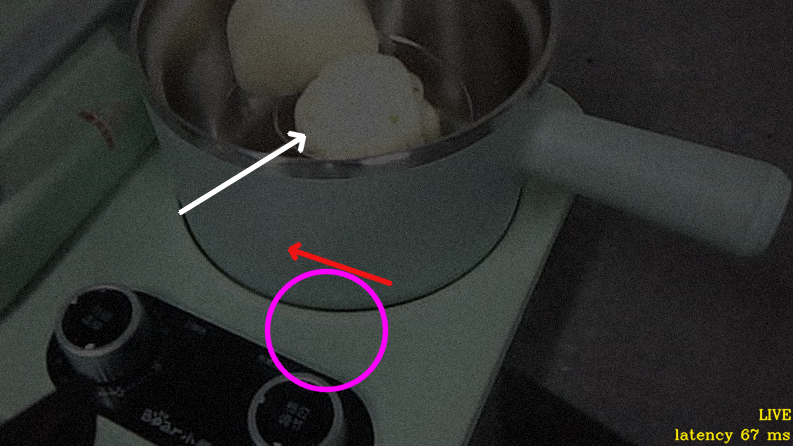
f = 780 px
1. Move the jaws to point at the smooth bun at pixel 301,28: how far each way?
Right by 0.1 inches, up by 1.0 inches.
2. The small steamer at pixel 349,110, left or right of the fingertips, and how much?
Right by 0.8 inches.
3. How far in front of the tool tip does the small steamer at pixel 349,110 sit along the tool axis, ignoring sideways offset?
Around 7.2 inches.
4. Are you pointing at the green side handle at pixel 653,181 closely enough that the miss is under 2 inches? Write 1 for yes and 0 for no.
0
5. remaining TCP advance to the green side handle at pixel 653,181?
Around 5.5 inches.
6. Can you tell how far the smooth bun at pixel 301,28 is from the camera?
Around 12.5 inches.
